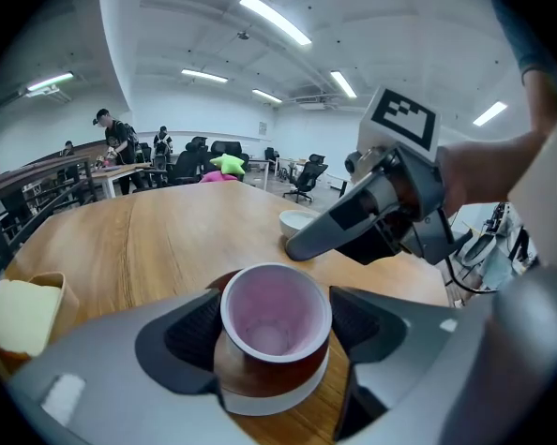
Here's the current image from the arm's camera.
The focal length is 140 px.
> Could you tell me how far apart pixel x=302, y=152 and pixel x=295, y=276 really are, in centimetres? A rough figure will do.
623 cm or so.
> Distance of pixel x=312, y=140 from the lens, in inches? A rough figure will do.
Roughly 201 in.
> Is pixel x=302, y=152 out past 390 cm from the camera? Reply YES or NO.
YES
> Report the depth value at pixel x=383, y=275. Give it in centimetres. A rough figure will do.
23 cm from the camera.
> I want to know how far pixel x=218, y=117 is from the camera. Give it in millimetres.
The camera is 4321 mm from pixel x=218, y=117.
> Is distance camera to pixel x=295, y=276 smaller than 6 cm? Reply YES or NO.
NO
